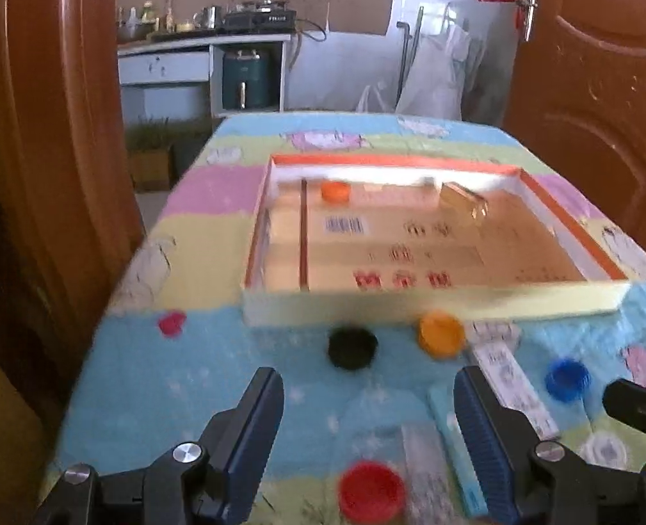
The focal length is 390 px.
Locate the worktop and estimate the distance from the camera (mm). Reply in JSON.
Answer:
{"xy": [196, 403], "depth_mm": 202}

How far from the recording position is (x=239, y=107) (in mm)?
1742

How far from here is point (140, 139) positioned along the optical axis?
184.3 centimetres

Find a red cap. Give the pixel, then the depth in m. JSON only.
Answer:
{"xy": [372, 492], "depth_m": 0.158}

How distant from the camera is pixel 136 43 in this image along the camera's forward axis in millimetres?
1423

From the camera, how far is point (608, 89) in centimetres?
63.0

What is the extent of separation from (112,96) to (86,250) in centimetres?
12.0

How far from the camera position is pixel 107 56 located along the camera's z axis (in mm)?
235

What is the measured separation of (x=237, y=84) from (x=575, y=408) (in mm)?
1834

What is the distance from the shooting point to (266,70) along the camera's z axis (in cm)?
165.7

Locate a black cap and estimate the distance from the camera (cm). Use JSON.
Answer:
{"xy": [351, 348], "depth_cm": 22.9}

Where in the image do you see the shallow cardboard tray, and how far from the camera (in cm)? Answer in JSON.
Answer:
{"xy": [440, 306], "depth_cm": 24.8}

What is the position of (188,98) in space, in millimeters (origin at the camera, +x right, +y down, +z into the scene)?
(-720, -847, 1852)

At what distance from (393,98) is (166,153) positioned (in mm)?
1218

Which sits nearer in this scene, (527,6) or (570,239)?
(570,239)

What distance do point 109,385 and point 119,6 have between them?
2402mm

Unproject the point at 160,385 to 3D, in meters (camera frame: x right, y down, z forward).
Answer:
(-0.097, 0.071, 0.210)

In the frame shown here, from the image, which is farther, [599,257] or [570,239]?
[570,239]

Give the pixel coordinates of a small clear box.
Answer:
(465, 204)

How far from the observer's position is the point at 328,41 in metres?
1.889

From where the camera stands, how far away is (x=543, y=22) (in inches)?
32.14
